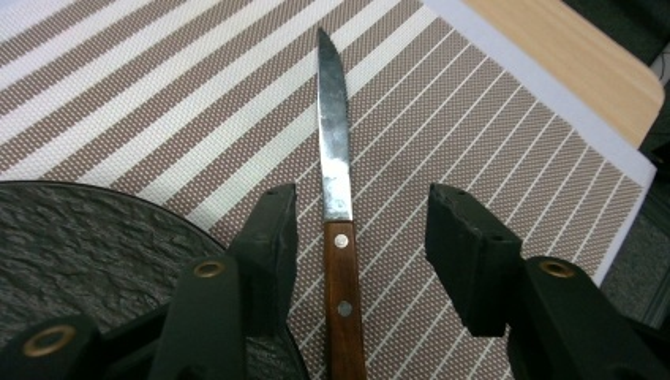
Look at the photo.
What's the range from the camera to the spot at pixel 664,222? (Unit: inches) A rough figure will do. Approximately 37 inches
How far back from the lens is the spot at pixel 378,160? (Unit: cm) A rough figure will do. Approximately 17 centimeters
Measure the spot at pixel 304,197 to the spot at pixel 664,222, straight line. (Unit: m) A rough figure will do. Approximately 1.22 meters
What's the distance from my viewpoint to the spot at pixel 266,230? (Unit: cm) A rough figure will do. Approximately 8 centimeters
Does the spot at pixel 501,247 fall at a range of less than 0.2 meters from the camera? Yes
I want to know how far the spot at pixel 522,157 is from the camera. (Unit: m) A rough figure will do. Approximately 0.19 meters
